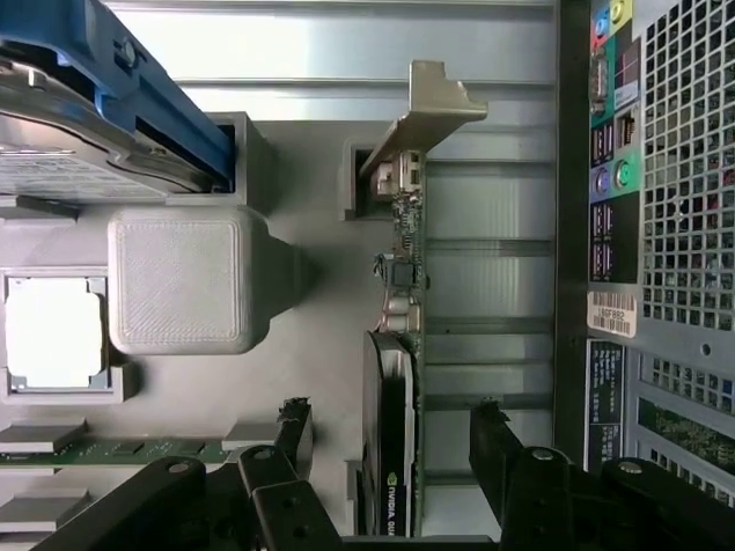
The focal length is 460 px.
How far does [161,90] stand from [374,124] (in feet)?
0.406

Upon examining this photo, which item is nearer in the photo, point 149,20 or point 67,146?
point 67,146

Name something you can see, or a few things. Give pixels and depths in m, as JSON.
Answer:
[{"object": "gpu", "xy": [402, 287], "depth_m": 0.157}]

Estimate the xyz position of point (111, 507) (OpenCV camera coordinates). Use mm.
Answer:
(-47, 43, 82)

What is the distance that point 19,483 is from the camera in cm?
22.2

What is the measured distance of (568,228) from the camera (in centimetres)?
21.6

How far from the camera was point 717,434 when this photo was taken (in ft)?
0.518

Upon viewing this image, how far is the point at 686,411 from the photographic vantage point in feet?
0.553

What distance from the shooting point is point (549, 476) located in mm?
94

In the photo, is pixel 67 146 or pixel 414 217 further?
pixel 414 217

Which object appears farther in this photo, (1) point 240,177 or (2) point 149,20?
(2) point 149,20

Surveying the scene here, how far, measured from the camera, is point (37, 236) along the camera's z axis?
22.0 cm

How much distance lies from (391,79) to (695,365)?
17.9 cm

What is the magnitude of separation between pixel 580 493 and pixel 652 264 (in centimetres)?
11.3

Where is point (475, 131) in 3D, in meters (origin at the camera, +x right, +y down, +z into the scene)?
(0.054, -0.073, 0.231)

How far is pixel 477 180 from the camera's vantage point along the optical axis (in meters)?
0.231

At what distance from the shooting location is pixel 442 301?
23.2 centimetres

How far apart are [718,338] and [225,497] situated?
0.148 metres
